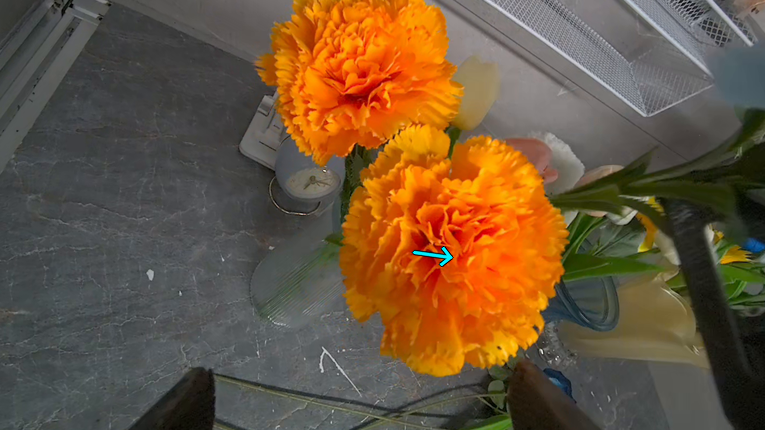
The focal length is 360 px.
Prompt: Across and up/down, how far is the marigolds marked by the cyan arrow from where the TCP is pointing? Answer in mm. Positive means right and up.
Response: (26, 22)

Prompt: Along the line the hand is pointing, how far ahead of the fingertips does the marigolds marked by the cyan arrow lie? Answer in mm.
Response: 24

